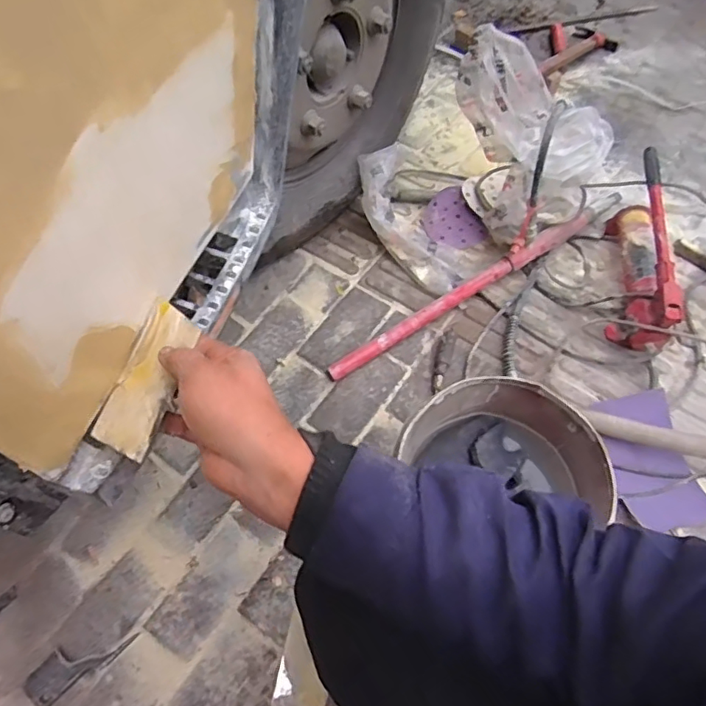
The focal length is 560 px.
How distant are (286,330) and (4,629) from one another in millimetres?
649

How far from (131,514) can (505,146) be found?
2.938 ft

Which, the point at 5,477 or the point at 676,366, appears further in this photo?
the point at 676,366

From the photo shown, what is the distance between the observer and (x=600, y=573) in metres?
0.338

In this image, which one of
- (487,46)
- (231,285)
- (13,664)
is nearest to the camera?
(231,285)

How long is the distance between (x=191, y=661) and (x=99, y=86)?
30.70 inches

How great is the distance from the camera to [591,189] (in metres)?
1.208

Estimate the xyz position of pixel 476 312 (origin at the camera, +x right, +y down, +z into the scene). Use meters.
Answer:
(0.237, -0.077, 1.074)

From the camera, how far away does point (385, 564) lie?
1.212 ft

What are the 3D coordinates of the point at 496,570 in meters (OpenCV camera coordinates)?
(0.090, 0.136, 0.351)

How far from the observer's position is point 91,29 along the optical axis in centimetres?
33.2

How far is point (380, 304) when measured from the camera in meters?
1.094

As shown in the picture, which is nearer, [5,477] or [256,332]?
[5,477]

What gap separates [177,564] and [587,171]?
98.1cm

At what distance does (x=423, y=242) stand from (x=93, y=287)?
83.3 cm

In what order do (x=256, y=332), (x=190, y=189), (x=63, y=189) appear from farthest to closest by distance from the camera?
1. (x=256, y=332)
2. (x=190, y=189)
3. (x=63, y=189)

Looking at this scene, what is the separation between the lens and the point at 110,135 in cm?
37.0

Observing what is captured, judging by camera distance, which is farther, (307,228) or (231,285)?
(307,228)

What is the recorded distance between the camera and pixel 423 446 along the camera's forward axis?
80.2 cm

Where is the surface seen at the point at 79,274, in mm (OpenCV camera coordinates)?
(-189, -54, 387)

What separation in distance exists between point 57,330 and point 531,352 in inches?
32.63

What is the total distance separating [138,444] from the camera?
448mm

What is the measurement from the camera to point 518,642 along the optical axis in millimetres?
349
